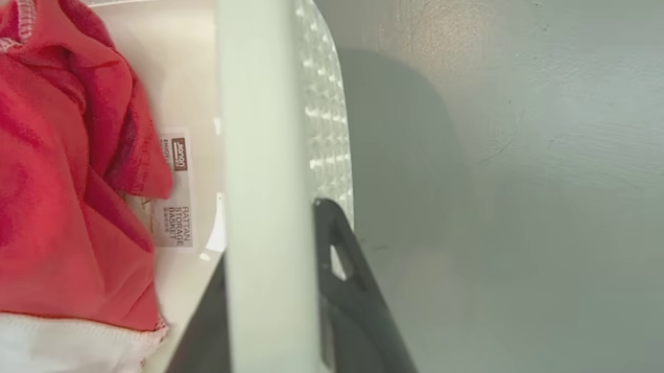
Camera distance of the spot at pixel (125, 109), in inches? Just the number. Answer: 8.4
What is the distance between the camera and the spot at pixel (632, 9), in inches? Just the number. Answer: 10.0
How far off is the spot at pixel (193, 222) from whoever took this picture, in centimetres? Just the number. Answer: 23.8
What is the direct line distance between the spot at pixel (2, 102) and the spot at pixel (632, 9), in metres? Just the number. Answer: 0.276
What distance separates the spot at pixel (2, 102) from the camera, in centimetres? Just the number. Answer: 16.6
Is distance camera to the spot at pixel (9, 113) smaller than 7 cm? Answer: no
